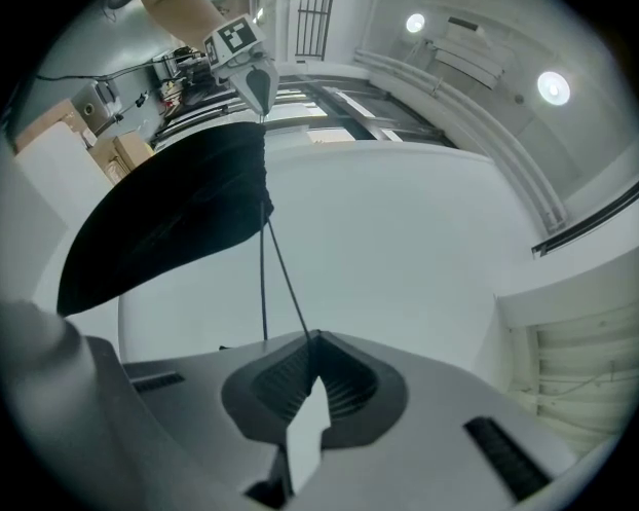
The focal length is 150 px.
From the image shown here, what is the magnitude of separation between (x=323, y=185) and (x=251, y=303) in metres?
0.560

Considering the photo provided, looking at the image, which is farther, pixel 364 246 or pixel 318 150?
pixel 318 150

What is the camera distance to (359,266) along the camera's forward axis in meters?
0.546

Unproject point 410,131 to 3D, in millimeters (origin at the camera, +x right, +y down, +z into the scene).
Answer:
(1352, -1850, 1712)

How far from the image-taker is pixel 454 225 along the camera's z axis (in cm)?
68.1

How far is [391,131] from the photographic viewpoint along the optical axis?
1.627 m

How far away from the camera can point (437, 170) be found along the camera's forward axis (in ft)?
2.779

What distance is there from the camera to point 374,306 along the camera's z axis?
19.75 inches

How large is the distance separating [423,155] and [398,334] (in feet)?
3.940

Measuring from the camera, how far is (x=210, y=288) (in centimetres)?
46.3

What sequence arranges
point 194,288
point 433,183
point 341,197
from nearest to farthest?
point 194,288, point 341,197, point 433,183

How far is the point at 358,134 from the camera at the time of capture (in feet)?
4.491

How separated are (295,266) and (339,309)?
0.675 feet

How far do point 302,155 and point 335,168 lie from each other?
0.181 metres

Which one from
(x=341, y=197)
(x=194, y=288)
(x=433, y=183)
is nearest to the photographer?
(x=194, y=288)

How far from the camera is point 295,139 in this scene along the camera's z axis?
124.4 cm

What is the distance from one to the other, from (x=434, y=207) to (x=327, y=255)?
0.668 meters

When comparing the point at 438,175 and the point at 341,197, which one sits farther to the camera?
the point at 438,175

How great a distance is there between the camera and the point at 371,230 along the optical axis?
0.604 m

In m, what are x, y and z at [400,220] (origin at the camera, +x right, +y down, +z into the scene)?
(0.364, -0.157, 0.640)

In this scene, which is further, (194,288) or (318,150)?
(318,150)

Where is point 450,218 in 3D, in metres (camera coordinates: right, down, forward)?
(0.732, -0.203, 0.695)

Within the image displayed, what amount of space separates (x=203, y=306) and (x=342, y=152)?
3.129ft
